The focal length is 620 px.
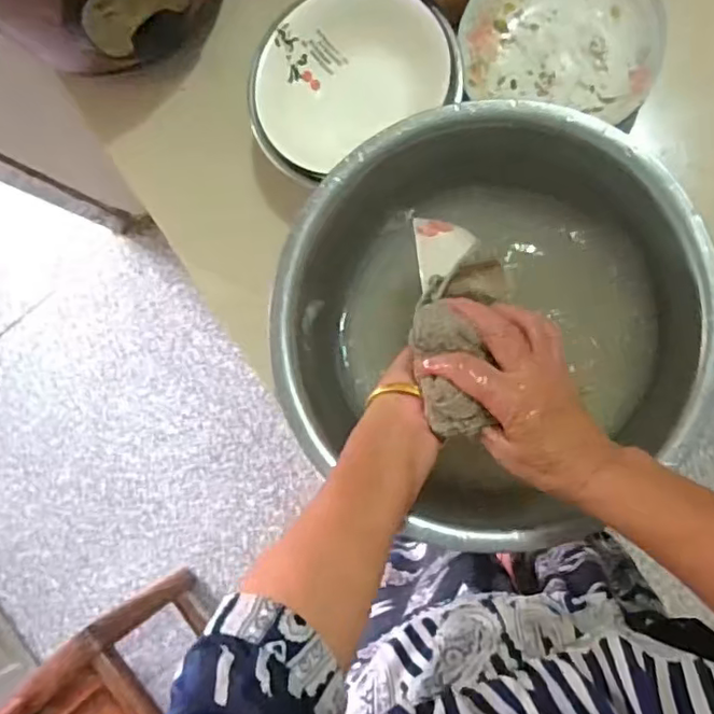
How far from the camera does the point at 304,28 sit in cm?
56.8

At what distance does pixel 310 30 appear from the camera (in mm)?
570

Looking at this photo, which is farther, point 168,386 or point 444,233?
point 168,386

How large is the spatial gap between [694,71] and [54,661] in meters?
1.14

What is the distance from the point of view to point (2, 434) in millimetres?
1330

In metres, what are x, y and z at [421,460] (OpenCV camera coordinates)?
(0.044, 0.068, 0.408)

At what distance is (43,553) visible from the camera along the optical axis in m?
1.29

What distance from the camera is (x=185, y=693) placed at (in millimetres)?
302

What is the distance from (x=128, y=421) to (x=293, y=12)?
0.93m

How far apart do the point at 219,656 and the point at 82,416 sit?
110.5 cm

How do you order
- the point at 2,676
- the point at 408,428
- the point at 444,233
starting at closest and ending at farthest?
1. the point at 408,428
2. the point at 444,233
3. the point at 2,676

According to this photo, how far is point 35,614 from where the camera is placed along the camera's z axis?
4.198 feet

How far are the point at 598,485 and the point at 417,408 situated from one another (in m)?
0.12

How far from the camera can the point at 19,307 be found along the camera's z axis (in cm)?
139.0

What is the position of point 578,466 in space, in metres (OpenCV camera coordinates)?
(0.136, 0.067, 0.372)

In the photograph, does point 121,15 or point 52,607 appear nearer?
point 121,15

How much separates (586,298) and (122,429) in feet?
3.34

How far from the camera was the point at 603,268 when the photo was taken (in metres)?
0.53

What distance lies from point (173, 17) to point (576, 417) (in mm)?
523

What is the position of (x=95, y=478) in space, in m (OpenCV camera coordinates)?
(-0.522, 0.246, 1.280)

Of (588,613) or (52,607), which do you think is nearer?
(588,613)

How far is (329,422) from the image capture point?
0.56 metres

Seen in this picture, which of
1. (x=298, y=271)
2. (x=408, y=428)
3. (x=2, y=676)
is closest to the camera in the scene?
(x=408, y=428)
